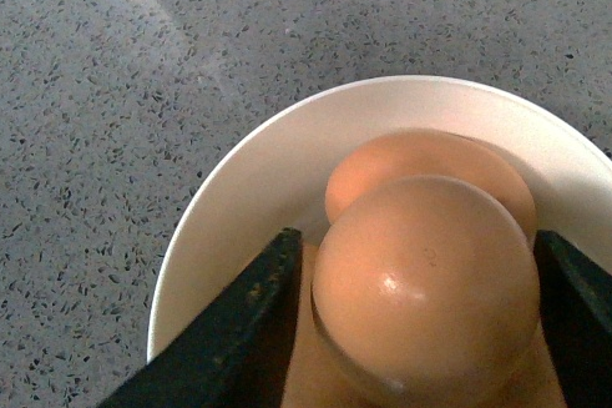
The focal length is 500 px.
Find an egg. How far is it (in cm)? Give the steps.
Position in the image: (425, 285)
Edge pixels: (361, 195), (493, 392)
Size in the image = √((493 - 361)² + (392 - 195)²) = 237 px
Physical size ≈ 3.9 cm
Distance from the camera = focal length × physical size / size in the image = 500 × 3.9 / 237 = 8.2 cm
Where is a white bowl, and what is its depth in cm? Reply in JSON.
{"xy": [267, 182], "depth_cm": 12.6}
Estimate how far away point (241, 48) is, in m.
0.195
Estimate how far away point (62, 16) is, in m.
0.205
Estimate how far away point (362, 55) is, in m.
0.192
